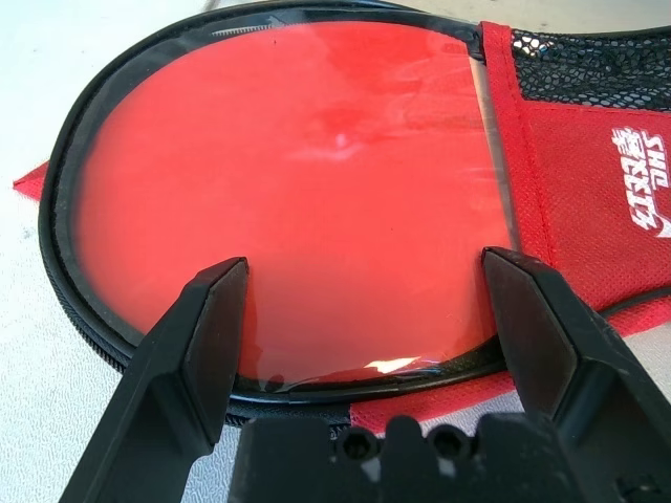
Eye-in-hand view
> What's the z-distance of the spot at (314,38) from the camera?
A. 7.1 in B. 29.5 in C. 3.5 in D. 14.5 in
A.
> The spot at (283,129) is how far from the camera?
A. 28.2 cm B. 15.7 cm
B.
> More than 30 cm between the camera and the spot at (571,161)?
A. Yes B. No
B.
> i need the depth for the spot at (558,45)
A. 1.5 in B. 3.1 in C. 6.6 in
C.
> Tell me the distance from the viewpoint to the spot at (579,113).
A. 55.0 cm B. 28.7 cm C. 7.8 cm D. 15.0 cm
D.
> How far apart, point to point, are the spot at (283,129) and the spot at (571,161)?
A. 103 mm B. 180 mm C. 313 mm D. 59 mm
A.
